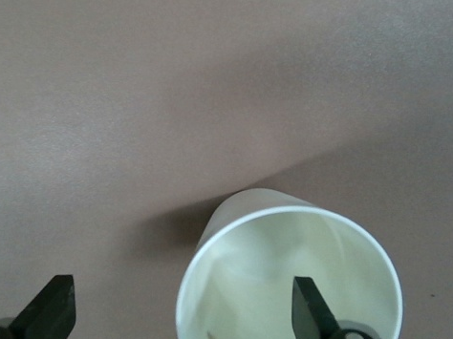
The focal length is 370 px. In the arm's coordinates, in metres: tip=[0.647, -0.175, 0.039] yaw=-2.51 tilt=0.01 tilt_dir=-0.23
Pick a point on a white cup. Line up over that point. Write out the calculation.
White cup: pixel (266, 238)
Where the gripper would land: (183, 296)
Gap right in the image ≈ 0.043 m
Gap up in the image ≈ 0.013 m
Image right, in the arm's axes = (cos(yaw), sin(yaw)) = (cos(-2.51), sin(-2.51)) = (-0.807, -0.590)
Image up, in the arm's axes = (-sin(yaw), cos(yaw)) = (0.590, -0.807)
Move = gap right × image right + gap up × image up = 0.043 × (-0.807, -0.590) + 0.013 × (0.590, -0.807) = (-0.027, -0.036) m
Goal = tip + move = (0.647, -0.175) + (-0.027, -0.036) = (0.620, -0.211) m
Length of the move = √((-0.027)² + (-0.036)²) = 0.045 m
Already lined up (within 0.02 m)? 0.045 ≥ 0.02, so no
